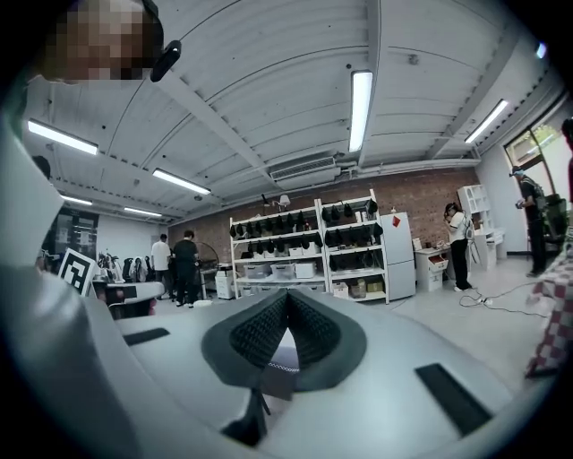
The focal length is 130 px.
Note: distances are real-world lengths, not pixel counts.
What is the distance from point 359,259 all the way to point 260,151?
271.7 centimetres

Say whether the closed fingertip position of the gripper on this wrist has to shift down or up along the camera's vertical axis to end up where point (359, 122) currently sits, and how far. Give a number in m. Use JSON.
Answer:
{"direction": "up", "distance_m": 1.348}

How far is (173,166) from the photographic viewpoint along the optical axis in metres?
2.250

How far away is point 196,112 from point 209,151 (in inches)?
41.96

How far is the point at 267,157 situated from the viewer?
261.6cm

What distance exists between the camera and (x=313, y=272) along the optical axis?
8.399 feet

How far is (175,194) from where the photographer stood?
3.461m

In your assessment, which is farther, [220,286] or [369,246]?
[220,286]

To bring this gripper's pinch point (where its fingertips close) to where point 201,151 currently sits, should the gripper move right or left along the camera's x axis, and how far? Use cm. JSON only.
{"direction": "left", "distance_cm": 158.7}

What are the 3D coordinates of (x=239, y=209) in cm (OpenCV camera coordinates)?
(-152.7, -48.2, 410.0)

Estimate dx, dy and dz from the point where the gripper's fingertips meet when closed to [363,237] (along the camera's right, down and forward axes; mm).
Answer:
(1319, 166, 2072)

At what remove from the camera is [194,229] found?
479.3 centimetres

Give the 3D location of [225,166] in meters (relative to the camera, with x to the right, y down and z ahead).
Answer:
(-1.377, -1.280, 2.674)

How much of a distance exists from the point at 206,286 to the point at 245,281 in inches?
103.40

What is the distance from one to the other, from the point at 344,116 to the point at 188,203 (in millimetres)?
5178

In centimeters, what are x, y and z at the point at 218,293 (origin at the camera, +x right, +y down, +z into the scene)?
(-204.7, 201.9, 344.4)

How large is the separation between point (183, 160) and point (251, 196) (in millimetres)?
2060

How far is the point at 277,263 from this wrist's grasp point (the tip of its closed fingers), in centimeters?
293.9

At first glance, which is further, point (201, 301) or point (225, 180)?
point (225, 180)

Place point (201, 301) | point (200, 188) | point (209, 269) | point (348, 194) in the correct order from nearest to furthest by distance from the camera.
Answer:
point (201, 301), point (200, 188), point (348, 194), point (209, 269)

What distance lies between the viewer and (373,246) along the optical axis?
2163 millimetres

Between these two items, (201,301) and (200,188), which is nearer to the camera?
(201,301)

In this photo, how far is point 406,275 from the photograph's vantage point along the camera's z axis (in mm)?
1914

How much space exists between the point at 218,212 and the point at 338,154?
4.116 meters

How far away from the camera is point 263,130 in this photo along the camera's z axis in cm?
189.7

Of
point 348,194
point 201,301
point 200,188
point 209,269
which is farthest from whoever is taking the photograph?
point 209,269

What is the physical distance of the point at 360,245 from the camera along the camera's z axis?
2.430 m
